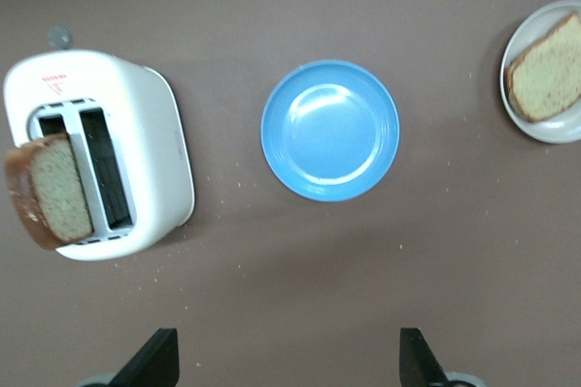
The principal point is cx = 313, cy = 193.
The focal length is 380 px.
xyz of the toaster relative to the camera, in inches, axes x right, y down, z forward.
[-8.1, -3.6, 15.1]
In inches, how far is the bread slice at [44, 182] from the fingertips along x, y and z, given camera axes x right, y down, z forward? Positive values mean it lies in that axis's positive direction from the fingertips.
[-9.3, -2.9, 6.9]
